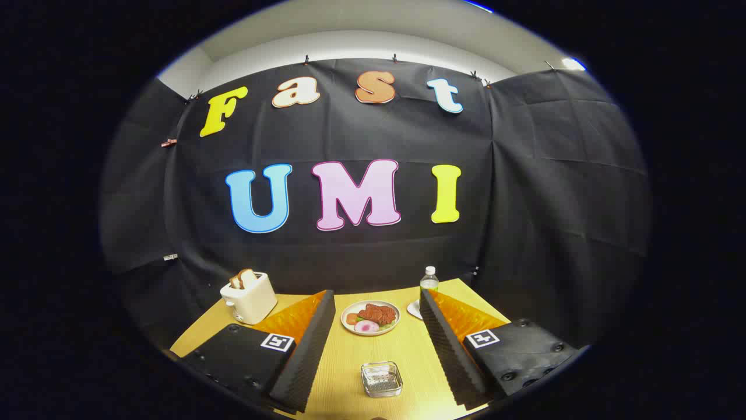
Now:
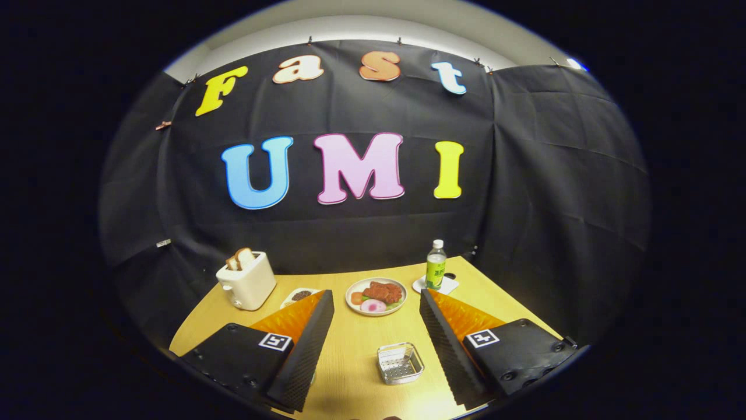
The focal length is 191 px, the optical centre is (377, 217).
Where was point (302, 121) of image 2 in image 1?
[300, 148]
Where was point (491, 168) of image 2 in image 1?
[490, 189]
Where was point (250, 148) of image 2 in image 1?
[252, 174]
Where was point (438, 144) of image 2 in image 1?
[435, 168]
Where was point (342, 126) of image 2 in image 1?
[338, 153]
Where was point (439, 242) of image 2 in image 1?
[432, 269]
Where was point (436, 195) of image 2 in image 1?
[433, 219]
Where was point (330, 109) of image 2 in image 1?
[327, 135]
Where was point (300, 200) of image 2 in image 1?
[300, 226]
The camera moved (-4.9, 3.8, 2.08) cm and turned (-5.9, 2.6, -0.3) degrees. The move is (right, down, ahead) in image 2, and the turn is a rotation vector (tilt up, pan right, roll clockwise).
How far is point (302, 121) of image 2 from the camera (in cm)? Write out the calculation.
Same point in image 1: (300, 148)
Lens distortion: too large to triangulate
Depth by eye ≈ 62.3 cm
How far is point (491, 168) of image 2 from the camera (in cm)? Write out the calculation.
Same point in image 1: (490, 189)
Lens distortion: too large to triangulate
Depth by eye ≈ 86.4 cm
